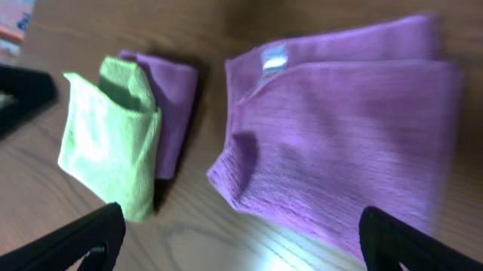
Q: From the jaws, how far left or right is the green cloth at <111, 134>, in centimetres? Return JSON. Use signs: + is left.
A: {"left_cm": 13.2}
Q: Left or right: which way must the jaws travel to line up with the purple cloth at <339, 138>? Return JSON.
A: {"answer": "right"}
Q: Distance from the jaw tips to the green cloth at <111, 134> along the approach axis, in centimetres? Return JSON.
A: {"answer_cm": 15.4}
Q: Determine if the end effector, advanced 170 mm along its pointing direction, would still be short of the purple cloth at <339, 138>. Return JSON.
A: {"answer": false}
